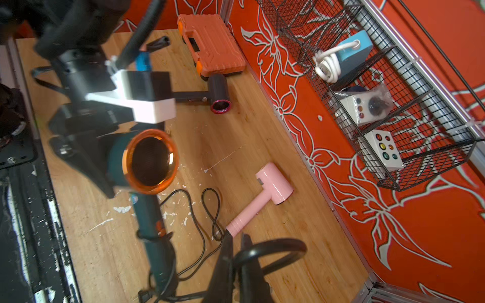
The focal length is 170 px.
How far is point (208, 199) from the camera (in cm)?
50.4
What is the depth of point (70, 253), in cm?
37.2
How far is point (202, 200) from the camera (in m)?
0.495
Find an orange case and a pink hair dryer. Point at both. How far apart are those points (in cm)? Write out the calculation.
Orange case: at (218, 58), depth: about 64.4 cm
Pink hair dryer: at (276, 192), depth: about 51.6 cm
Gap across the image: about 48.2 cm
Depth gap = 64.4 - 51.6 = 12.8 cm
Distance = sqrt(gap across the image^2 + depth gap^2) = sqrt(48.2^2 + 12.8^2) = 49.9 cm
